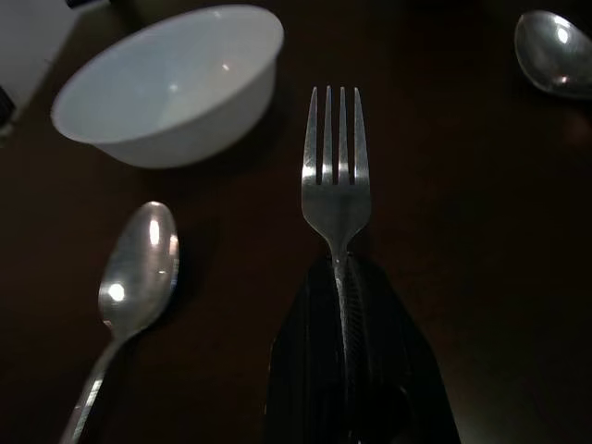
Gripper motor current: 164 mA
What depth would a depth sensor at the camera report for the point at column 190, row 174? Use a full sentence.

The point at column 190, row 174 is at a depth of 22.5 cm.

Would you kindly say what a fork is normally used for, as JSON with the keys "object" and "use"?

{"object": "fork", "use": "picking up and eating food"}

Estimate the distance between the camera and the point at column 345, row 382. Use a full sentence.

The camera sees the point at column 345, row 382 at a depth of 6.7 cm.

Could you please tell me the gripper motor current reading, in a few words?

164 mA

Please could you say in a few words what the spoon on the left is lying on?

On a dark tabletop.

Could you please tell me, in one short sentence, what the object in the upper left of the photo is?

It is a white bowl.

